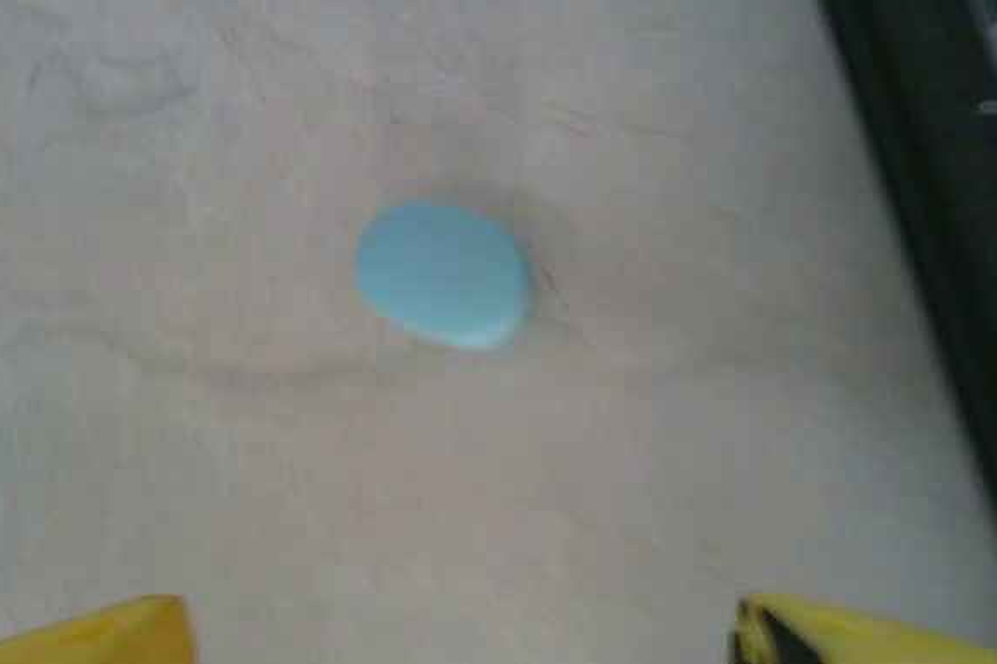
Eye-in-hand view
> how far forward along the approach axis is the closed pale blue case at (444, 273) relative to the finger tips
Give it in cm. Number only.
13.6
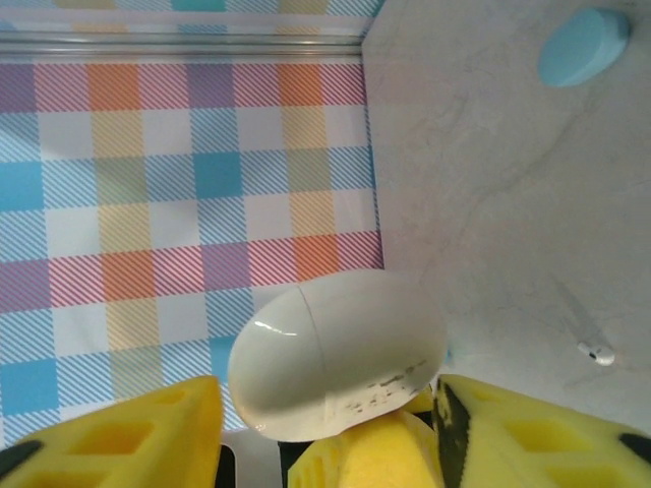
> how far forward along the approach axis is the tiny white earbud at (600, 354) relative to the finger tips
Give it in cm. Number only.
16.8
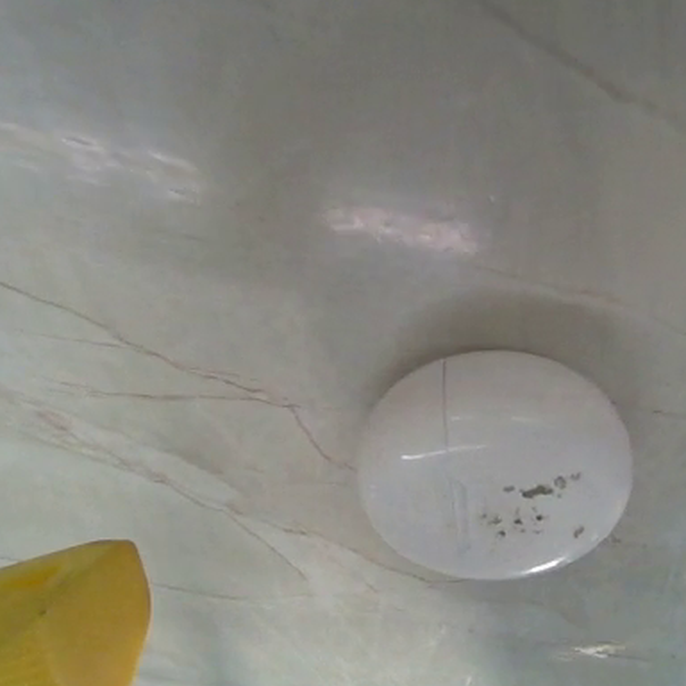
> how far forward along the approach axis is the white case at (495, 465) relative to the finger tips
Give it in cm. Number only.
2.6
